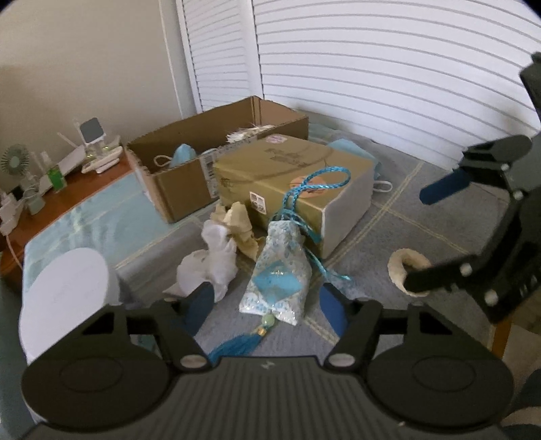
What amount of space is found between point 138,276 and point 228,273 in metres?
0.10

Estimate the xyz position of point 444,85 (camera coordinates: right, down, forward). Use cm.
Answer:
(24.8, -19.9, 24.4)

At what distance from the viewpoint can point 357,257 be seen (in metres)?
0.21

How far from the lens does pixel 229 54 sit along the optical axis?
59.0cm

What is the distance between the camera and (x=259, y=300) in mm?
182

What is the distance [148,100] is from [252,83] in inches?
19.48

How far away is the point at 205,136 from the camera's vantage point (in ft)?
1.24

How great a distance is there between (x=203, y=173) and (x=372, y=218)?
0.611 ft

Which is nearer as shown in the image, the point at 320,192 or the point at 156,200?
the point at 320,192

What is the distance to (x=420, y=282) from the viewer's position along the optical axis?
13.6 centimetres

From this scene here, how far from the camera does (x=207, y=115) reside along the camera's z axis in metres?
0.36

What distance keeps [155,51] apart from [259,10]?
1.748 ft

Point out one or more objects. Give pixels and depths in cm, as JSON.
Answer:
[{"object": "closed box", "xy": [294, 175], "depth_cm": 20.6}]

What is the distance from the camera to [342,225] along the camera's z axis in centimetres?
21.0

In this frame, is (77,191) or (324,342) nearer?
(324,342)

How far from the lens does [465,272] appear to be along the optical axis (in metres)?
0.10

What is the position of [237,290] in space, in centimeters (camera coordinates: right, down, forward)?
(-2.4, 5.1, 20.4)

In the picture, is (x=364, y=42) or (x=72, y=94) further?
(x=72, y=94)
